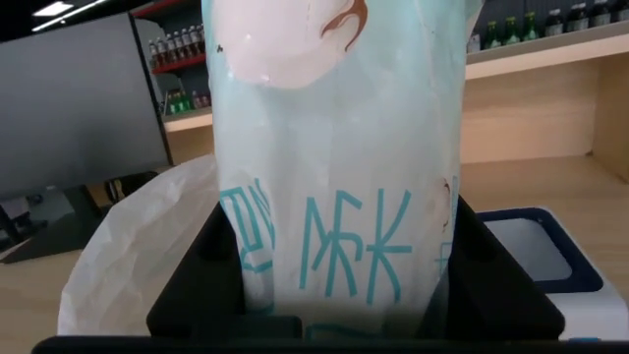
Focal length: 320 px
> Compute the depth of pixel <554, 243> in camera coordinates. In centimetres, please. Number only.
24.8
> Tell me how far into the scene pixel <130, 63> sits, measured from the camera. In centimetres, please. Number only.
59.6
> How far is it from pixel <554, 243> over to pixel <150, 240> (centimetres)? Number only.
36.0
> Tell me which of pixel <466, 165> and pixel <116, 214> sits nearer to the lens.
pixel <116, 214>
> Which is closer to the camera if you compare pixel <580, 152> and pixel <150, 240>?
pixel <150, 240>
> Camera distance of pixel <572, 181> (centimetres)? Number only.
44.0
> I need the actual distance from pixel <130, 63> to pixel <466, 165>, not the on-screen one. In centimetres, please. Number only.
63.3
> Estimate the true distance between pixel <116, 214> and pixel <580, 152>. In centimetres, please. Number only.
61.7
